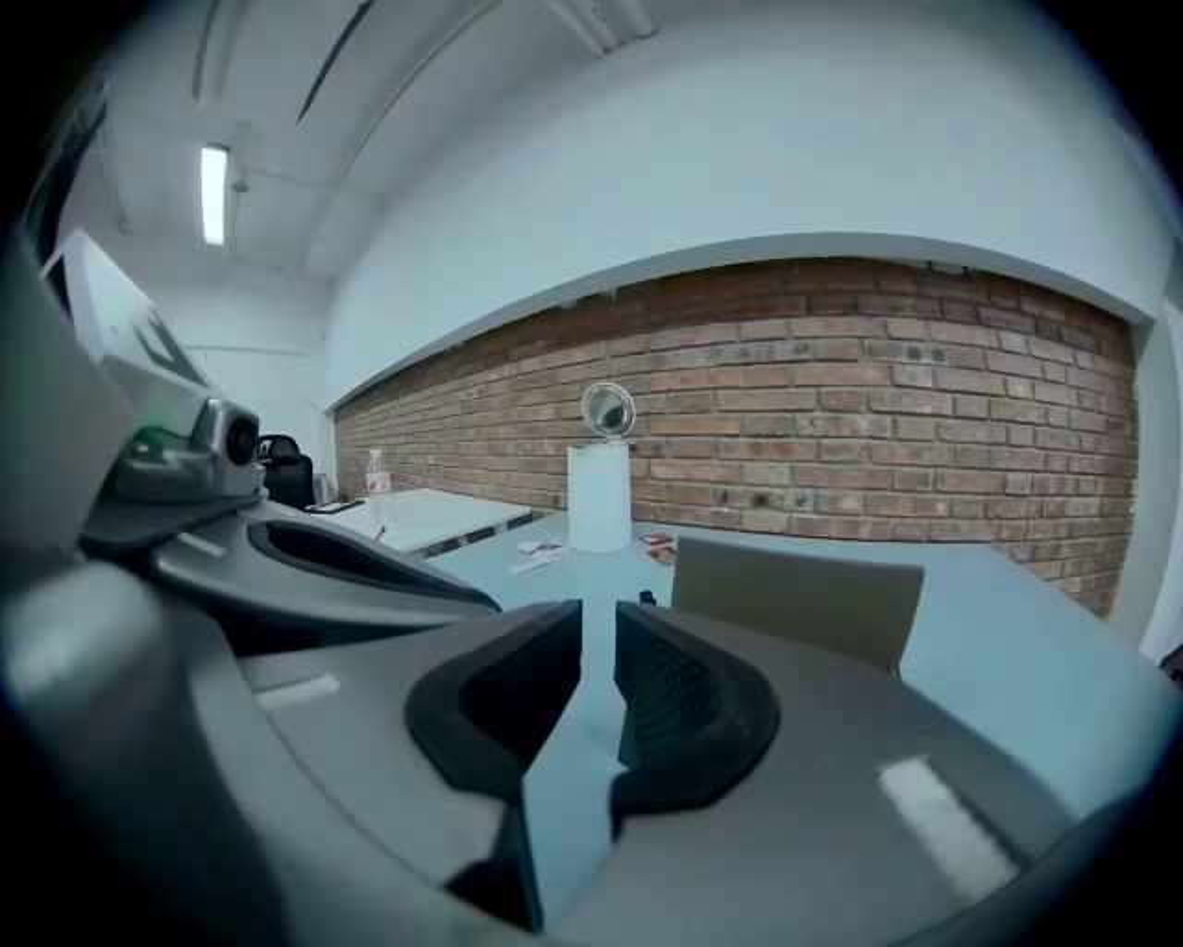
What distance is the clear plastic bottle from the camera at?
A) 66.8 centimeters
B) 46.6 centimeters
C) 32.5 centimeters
A
